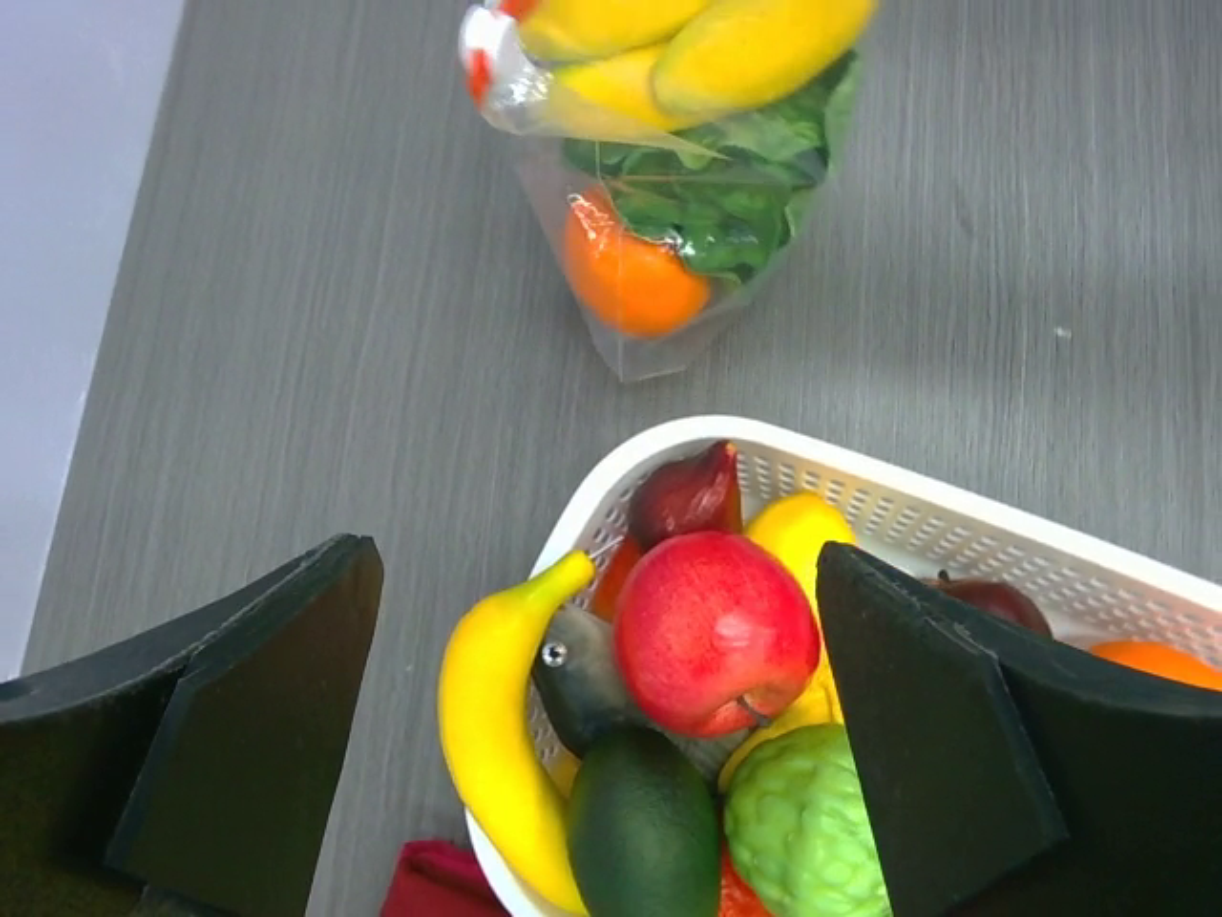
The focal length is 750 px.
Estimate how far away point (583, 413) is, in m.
0.442
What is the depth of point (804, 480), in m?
0.352
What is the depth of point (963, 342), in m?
0.409
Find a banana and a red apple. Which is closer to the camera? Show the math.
Banana: at (503, 726), depth ≈ 29.1 cm
Red apple: at (716, 633), depth ≈ 26.3 cm
Compare the depths: 26.3 < 29.1
Answer: red apple
